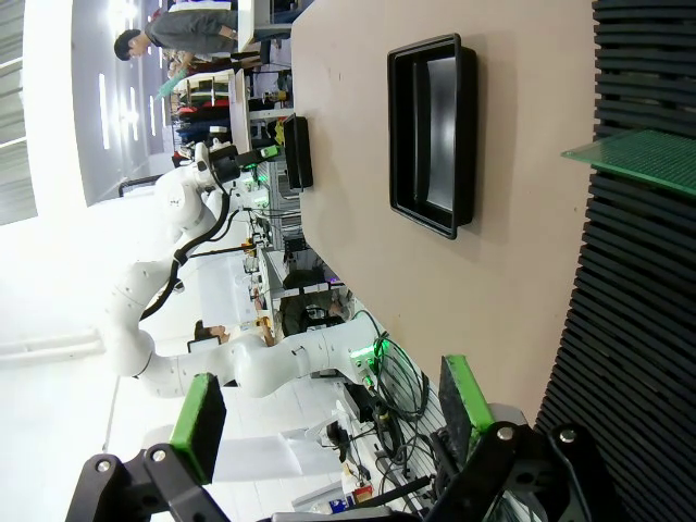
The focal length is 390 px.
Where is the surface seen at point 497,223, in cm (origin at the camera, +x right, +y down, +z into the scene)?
(13.5, -4.2, 33.8)

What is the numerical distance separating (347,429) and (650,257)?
1.230m

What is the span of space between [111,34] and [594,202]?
5.979 metres

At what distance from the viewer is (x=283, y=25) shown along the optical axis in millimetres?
1752

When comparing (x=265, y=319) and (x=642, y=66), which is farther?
(x=265, y=319)

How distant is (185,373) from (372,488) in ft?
2.225

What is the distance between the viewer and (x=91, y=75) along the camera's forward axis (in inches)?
136.68

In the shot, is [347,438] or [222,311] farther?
[222,311]

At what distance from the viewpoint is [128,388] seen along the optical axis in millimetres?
3412

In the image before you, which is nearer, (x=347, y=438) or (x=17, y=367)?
(x=347, y=438)

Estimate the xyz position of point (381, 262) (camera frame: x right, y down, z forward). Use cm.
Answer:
(5.0, -1.1, 60.8)

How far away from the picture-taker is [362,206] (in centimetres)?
64.1

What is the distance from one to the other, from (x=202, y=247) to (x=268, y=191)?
727 millimetres

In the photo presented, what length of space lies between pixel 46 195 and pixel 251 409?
3024 mm

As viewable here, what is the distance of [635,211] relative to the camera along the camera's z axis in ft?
0.615

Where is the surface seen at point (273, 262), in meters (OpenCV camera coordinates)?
(-0.598, -0.056, 3.086)

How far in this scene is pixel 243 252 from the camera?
2.847 meters

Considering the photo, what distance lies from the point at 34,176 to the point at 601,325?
4.530 meters

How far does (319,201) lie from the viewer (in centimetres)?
87.5

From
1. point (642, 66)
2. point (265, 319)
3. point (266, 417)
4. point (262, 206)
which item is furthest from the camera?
point (266, 417)

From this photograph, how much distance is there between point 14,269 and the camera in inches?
125.56

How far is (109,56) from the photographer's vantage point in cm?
399.3

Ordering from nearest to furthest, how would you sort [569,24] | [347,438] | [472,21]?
1. [569,24]
2. [472,21]
3. [347,438]
